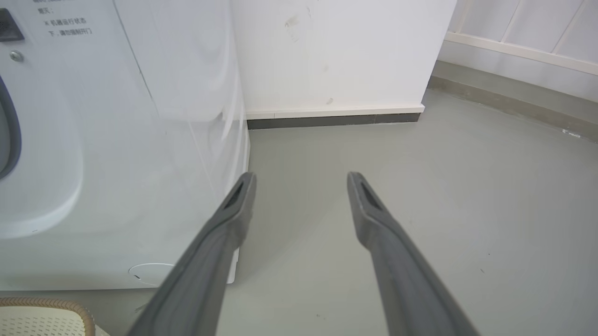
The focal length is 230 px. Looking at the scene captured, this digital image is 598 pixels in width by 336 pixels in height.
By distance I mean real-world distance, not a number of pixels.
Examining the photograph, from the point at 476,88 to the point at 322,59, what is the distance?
0.812 metres

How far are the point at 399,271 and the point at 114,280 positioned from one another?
20.77 inches

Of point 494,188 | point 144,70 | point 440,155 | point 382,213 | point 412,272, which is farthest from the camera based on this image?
point 440,155

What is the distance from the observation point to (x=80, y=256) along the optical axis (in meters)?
0.340

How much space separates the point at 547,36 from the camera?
0.940 metres

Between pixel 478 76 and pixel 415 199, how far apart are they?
3.127 feet

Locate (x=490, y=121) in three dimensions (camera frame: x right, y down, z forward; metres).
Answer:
(0.817, -0.188, 0.952)

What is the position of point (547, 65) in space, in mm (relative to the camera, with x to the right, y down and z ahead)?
(1168, -470, 1012)

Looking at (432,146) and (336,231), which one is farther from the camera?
(432,146)

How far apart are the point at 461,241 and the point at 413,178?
22.3 cm

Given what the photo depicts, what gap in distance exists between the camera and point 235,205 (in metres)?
0.089

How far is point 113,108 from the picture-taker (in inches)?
7.40

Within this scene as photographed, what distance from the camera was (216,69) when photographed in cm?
41.5

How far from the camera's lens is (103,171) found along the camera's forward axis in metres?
0.230

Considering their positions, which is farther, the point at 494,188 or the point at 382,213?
the point at 494,188

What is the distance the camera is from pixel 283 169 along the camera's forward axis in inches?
29.47

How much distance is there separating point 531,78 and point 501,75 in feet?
0.412

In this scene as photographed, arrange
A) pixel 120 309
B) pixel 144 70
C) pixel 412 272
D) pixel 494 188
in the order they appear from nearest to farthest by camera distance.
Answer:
pixel 412 272
pixel 144 70
pixel 120 309
pixel 494 188

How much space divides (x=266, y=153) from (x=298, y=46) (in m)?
0.366

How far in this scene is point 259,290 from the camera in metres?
0.474

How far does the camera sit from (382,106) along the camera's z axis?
88.9cm

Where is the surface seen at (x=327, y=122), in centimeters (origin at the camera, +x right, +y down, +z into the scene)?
(11.7, -17.1, 92.3)

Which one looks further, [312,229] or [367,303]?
[312,229]
